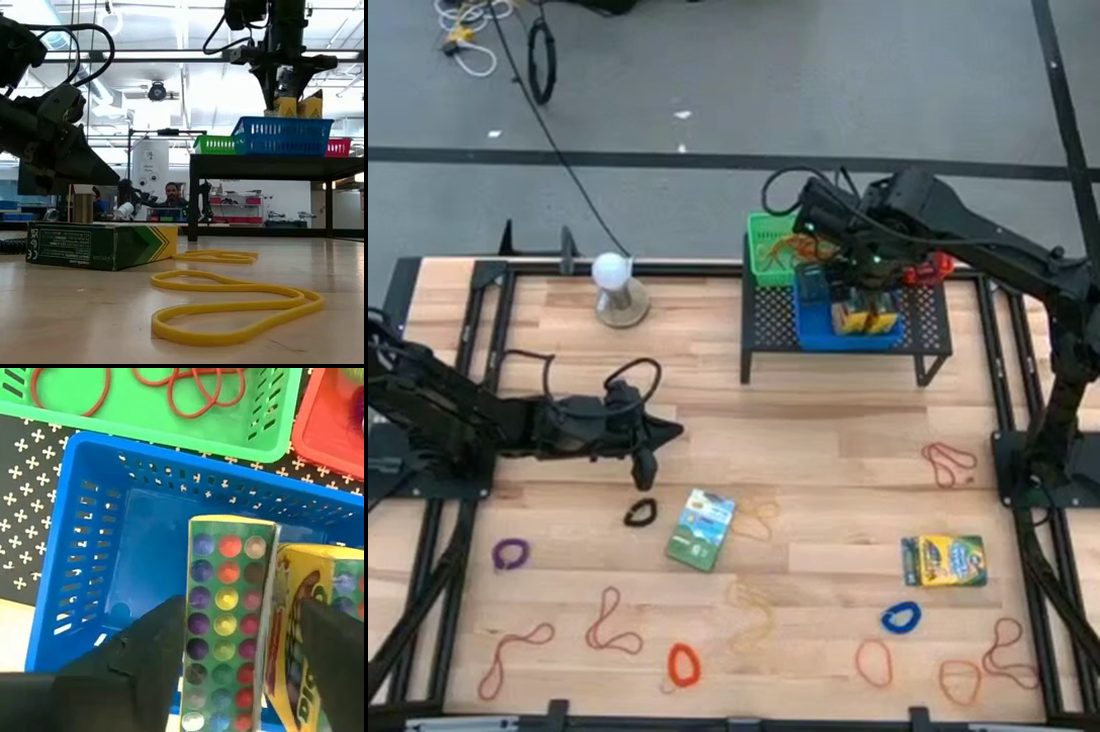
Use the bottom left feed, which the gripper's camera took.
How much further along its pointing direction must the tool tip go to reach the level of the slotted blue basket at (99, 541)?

2.7 inches

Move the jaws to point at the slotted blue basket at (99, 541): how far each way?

Left 2.9 inches, up 0.0 inches

